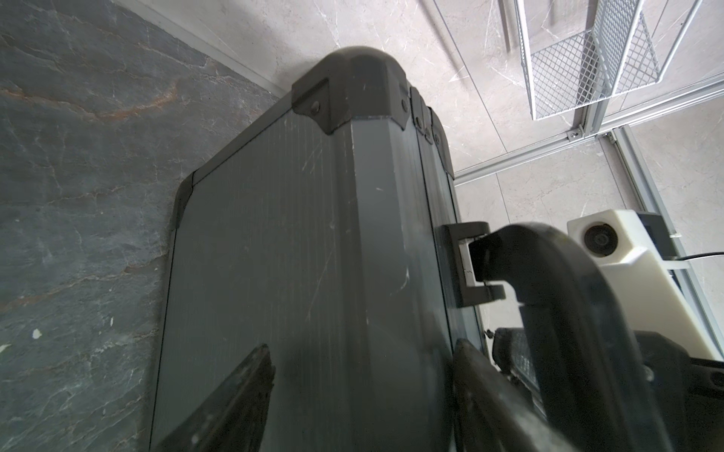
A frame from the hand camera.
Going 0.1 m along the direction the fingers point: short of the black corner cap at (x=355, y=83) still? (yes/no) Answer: no
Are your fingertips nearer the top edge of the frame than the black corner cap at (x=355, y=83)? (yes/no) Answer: no
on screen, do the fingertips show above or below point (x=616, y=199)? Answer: below
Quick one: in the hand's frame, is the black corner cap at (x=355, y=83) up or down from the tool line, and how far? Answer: up by 0.087 m
